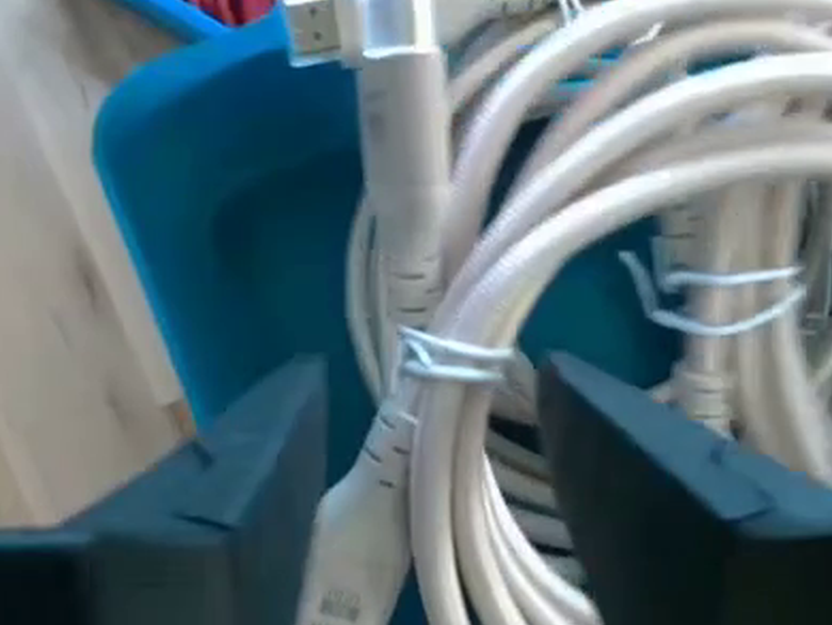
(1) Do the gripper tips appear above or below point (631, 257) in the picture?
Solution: below
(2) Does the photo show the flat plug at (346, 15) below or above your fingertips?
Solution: above
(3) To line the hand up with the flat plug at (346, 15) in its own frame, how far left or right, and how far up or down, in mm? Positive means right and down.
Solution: [-17, -52]
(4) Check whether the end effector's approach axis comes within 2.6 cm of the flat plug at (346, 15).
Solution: no
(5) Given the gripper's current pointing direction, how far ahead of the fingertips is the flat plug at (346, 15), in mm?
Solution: 53
